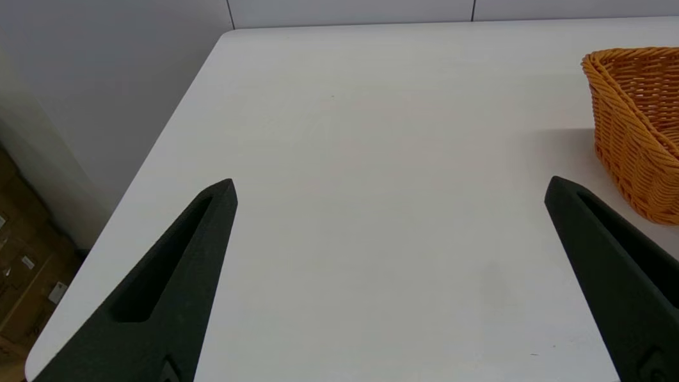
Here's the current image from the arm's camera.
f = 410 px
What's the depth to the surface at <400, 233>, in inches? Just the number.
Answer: 14.3
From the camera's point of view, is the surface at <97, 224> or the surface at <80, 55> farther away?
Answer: surface at <97, 224>
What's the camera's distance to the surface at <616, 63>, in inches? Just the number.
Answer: 15.6
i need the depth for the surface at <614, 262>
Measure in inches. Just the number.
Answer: 3.4
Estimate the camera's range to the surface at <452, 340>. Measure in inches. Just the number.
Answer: 11.3
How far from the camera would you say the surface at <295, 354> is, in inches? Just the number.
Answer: 11.4
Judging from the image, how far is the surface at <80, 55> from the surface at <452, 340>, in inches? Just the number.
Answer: 30.5
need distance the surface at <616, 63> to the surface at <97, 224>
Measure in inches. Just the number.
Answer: 47.6
